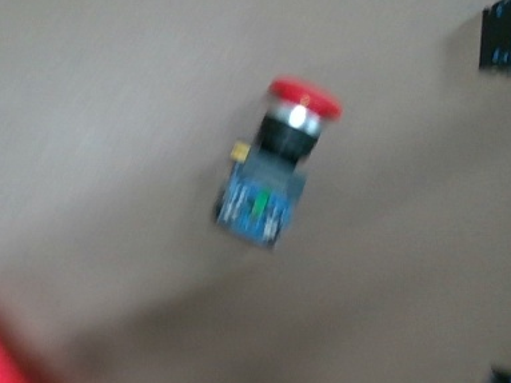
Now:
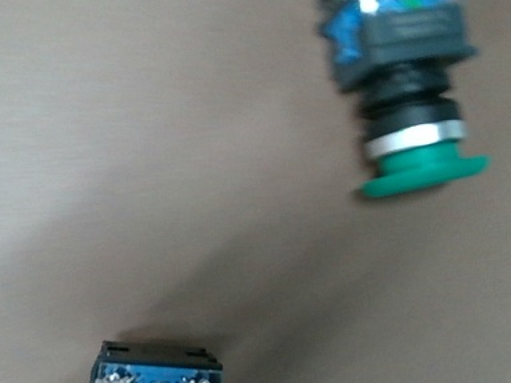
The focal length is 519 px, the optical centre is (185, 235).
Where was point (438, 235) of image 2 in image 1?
out of view
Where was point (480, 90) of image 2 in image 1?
out of view
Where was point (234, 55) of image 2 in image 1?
out of view
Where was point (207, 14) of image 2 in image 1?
out of view
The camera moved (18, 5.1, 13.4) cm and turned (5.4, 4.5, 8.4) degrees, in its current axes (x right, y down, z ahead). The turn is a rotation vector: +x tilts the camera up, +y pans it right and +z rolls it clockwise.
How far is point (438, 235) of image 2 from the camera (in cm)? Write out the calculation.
Match in image 1: out of view, so can't triangulate
Depth ≈ 18.8 cm
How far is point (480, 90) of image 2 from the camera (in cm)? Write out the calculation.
Match in image 1: out of view, so can't triangulate
Depth ≈ 19.0 cm
